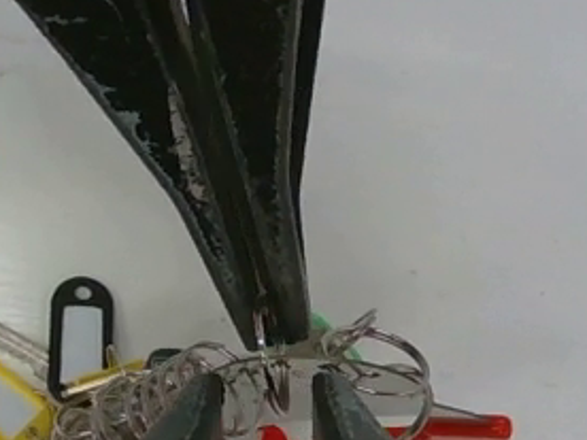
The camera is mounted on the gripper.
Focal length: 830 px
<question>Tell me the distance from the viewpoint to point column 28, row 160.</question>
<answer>0.314 metres.</answer>
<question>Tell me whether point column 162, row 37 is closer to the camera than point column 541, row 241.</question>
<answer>Yes.</answer>
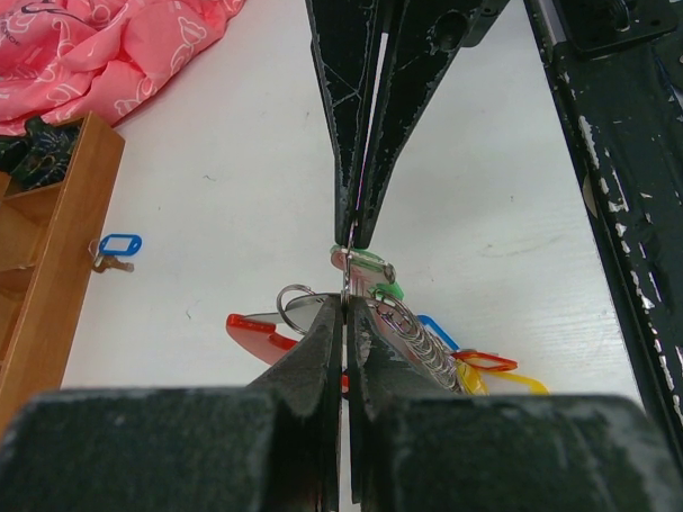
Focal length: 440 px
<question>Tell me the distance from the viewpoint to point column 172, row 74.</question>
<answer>0.496 metres.</answer>
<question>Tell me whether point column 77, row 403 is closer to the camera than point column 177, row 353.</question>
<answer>Yes.</answer>
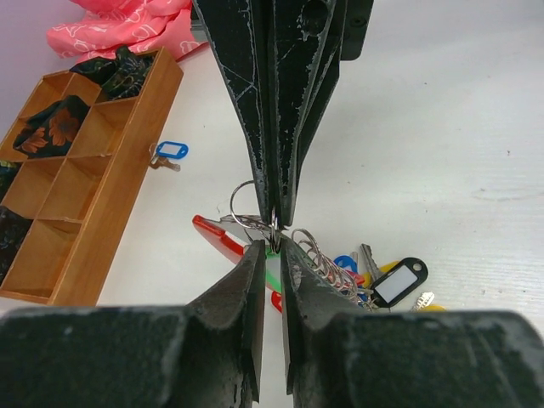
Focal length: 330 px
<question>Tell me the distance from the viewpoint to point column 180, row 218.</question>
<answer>0.361 metres.</answer>
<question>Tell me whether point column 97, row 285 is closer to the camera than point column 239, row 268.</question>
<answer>No.</answer>
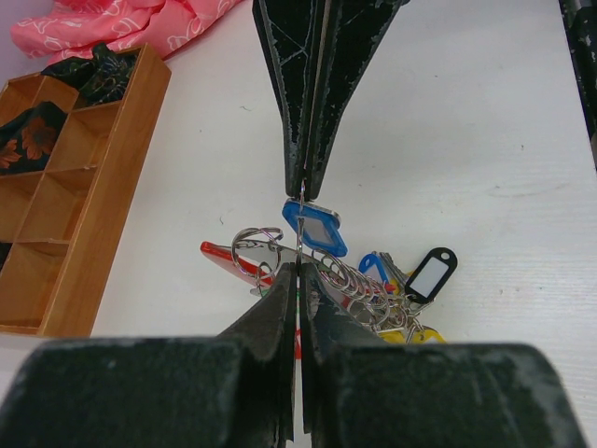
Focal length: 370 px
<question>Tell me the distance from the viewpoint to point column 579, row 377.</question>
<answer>0.216 metres.</answer>
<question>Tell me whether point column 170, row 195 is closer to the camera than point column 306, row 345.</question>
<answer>No.</answer>
